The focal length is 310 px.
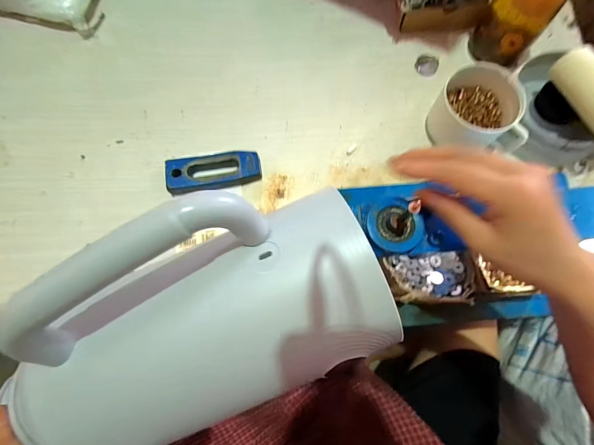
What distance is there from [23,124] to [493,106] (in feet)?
2.476

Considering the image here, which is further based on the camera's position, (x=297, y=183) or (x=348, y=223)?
(x=297, y=183)

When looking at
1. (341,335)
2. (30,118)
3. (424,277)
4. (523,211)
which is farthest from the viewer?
(30,118)

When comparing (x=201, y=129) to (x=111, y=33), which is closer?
(x=201, y=129)

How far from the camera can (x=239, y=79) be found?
0.549m

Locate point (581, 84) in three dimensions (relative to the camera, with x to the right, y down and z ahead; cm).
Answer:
(38.7, -18.8, 42.1)

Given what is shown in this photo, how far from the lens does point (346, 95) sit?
52.5cm

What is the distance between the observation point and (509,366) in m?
0.590

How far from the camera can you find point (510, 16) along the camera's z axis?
18.48 inches

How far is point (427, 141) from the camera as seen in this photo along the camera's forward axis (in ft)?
1.621

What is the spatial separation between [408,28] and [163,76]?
0.444m

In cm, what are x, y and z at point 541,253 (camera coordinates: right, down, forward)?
(16.6, 2.1, 21.0)

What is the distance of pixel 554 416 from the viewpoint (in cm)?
49.0

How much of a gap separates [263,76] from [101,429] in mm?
529

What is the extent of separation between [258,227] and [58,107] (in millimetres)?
527

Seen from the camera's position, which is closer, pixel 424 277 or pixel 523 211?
pixel 523 211

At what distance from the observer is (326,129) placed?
1.676 ft

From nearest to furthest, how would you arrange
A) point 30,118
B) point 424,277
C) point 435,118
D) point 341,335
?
point 341,335, point 424,277, point 435,118, point 30,118

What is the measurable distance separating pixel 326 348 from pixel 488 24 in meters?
0.566

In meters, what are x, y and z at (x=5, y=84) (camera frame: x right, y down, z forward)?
(-0.520, -0.245, 0.550)

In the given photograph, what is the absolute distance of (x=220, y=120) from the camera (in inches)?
20.58

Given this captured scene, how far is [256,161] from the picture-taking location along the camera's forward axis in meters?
0.481

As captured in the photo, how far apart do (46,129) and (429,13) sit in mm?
674
